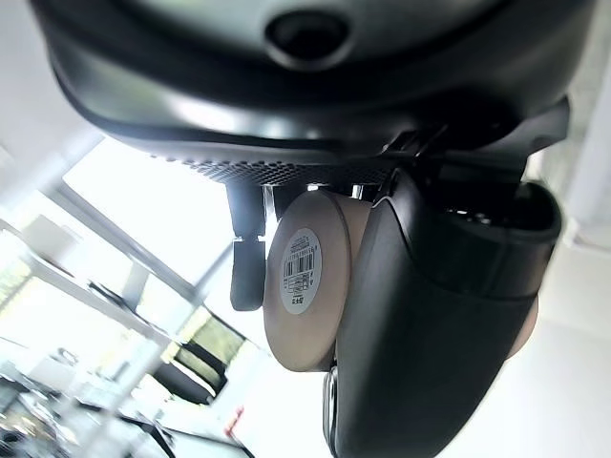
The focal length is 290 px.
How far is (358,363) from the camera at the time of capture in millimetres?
76

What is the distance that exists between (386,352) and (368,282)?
0.017 meters

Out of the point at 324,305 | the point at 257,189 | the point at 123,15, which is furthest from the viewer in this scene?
the point at 257,189

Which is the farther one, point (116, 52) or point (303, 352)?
point (303, 352)

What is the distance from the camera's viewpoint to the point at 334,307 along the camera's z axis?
88 mm

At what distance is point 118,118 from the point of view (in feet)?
0.181

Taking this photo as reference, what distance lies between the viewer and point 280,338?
112mm

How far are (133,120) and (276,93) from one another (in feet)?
0.096

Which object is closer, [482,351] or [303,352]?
[482,351]

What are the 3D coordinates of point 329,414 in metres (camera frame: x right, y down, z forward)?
(0.003, 0.053, 0.088)

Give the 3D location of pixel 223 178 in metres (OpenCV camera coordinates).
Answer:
(-0.031, -0.020, 0.094)

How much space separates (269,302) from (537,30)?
11.4 centimetres

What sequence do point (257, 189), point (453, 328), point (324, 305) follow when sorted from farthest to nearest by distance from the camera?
point (257, 189), point (324, 305), point (453, 328)

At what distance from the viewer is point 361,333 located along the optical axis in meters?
0.075

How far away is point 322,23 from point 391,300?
5.4cm

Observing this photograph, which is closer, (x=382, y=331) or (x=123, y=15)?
(x=123, y=15)

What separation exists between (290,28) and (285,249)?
0.269ft

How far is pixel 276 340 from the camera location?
0.374 ft

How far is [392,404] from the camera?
0.073 m

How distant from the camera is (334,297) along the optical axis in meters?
0.088

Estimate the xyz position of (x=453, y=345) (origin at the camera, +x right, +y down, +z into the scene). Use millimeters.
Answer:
(30, 24, 65)

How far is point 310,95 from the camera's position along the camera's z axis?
0.049 meters
